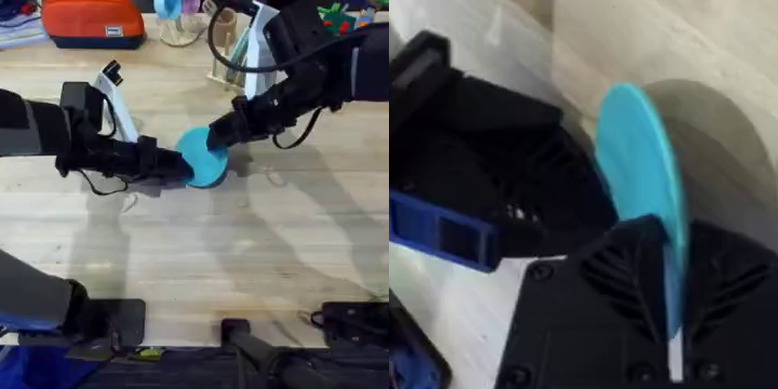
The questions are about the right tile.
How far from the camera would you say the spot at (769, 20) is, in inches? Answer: 7.8 inches
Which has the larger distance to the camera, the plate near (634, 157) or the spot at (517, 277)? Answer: the spot at (517, 277)
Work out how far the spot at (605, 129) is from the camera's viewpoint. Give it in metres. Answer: 0.248 metres
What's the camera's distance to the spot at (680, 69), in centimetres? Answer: 23.2 centimetres
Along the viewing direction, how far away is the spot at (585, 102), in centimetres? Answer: 27.7 centimetres
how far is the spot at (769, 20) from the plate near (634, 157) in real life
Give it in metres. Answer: 0.079 metres
